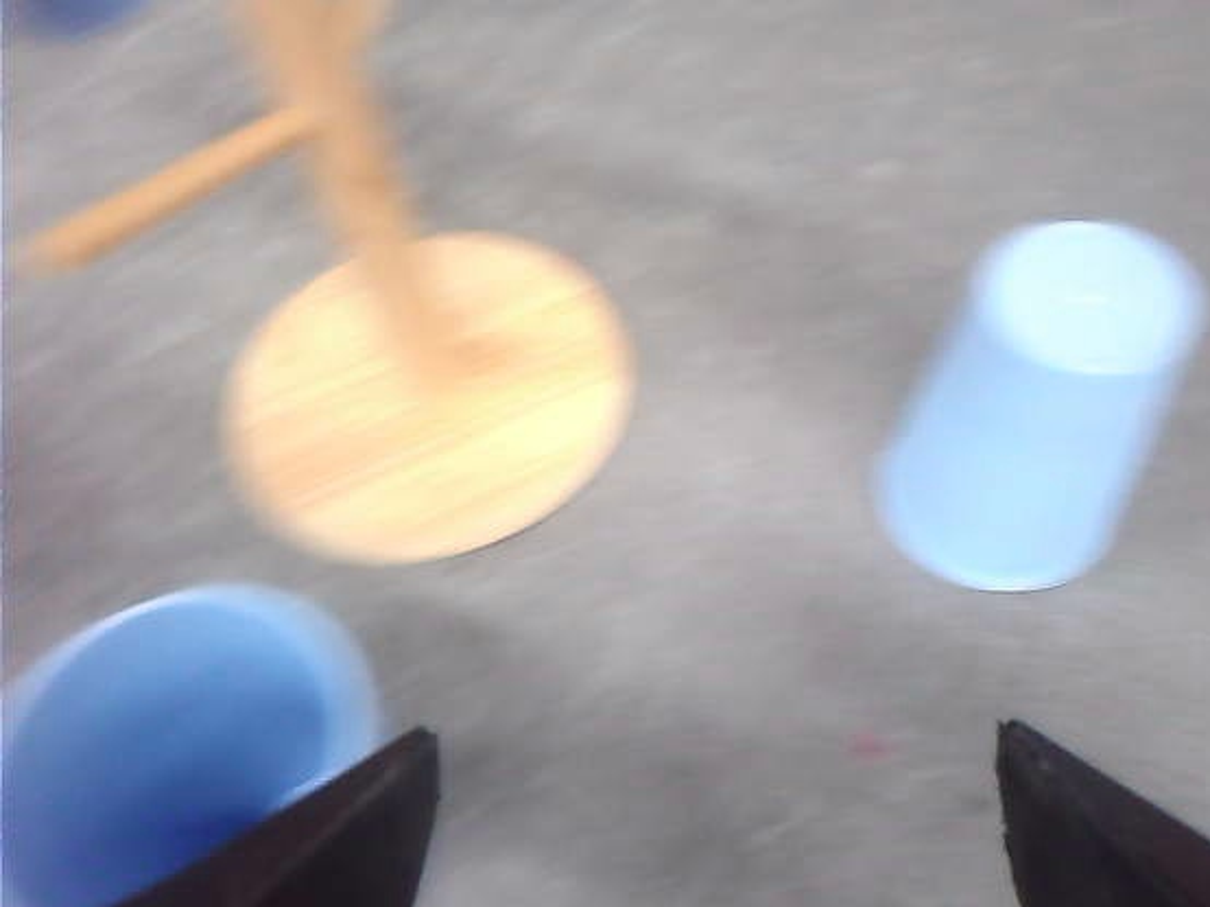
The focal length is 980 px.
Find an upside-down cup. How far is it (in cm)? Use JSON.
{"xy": [1047, 405], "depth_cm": 27.6}
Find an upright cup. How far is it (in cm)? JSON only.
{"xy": [162, 735], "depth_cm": 26.3}
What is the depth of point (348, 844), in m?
0.10
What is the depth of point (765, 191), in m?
0.45
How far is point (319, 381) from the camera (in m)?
0.38
